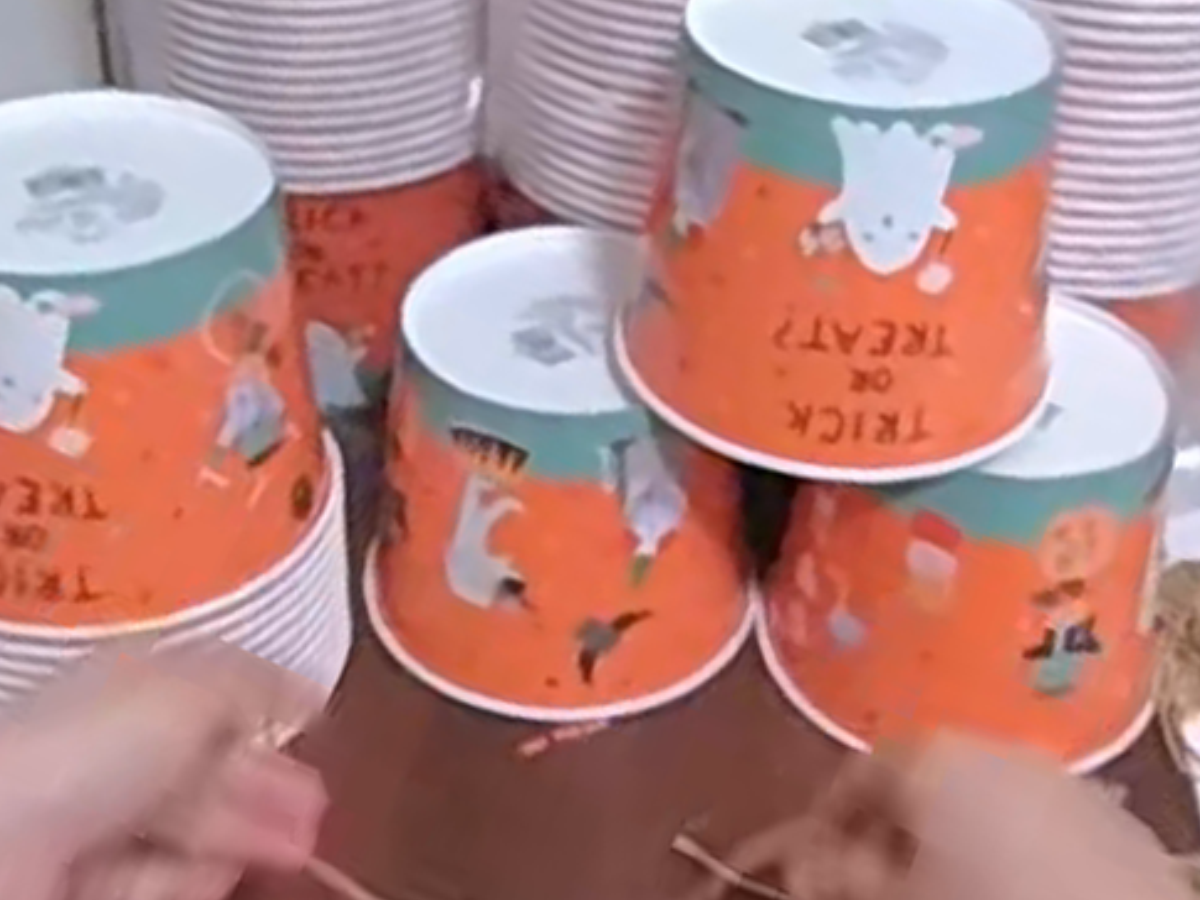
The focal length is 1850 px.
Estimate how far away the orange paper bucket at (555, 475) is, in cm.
73.8
